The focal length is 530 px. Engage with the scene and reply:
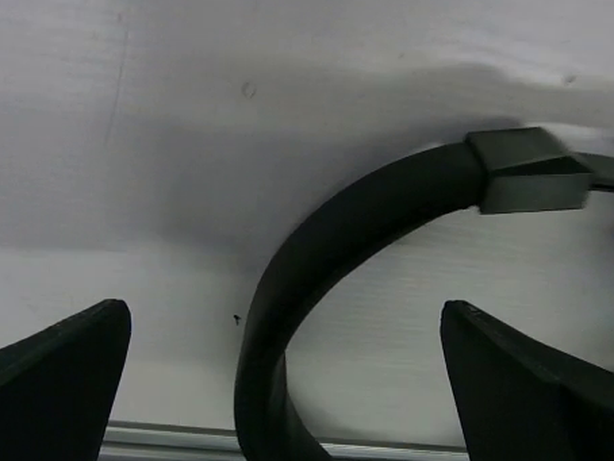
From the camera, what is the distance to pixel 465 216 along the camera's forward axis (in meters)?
0.17

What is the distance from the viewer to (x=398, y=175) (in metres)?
0.13

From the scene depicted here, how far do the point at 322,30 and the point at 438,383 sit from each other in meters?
0.14

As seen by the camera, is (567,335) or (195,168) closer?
(195,168)

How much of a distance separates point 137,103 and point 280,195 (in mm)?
48

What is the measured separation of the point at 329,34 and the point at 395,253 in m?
0.07

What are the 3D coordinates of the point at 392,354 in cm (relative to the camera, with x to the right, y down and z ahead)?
(3.2, 4.7, 19.9)

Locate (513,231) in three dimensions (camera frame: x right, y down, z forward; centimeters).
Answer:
(6.6, 0.1, 16.9)

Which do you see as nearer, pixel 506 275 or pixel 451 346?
pixel 451 346

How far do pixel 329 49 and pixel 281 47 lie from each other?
12 millimetres

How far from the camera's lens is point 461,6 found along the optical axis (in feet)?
0.43

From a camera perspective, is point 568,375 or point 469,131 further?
point 469,131

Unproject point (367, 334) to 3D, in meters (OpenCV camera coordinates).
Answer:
(0.022, 0.038, 0.193)

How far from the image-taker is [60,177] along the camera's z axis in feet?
0.51

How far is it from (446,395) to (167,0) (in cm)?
17.4

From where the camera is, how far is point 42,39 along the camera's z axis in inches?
5.33

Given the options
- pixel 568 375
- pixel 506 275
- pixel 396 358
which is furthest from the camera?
pixel 396 358

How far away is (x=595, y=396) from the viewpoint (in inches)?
3.03

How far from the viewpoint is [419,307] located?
0.611 ft

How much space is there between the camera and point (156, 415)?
217 millimetres

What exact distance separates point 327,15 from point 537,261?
0.10 m

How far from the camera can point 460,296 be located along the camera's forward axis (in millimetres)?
184

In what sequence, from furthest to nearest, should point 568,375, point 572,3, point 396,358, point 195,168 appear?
point 396,358
point 195,168
point 572,3
point 568,375
